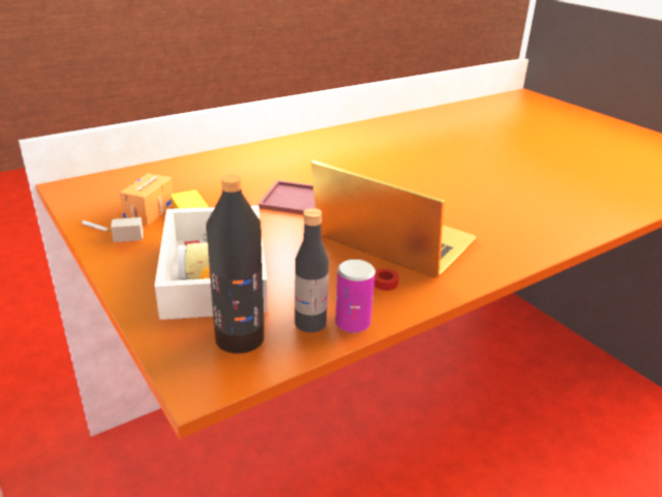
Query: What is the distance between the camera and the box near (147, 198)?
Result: 1.41 meters
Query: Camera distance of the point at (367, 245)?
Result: 1.34 meters
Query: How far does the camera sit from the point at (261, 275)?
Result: 1.01 meters
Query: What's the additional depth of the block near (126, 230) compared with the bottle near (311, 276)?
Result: 0.30 meters
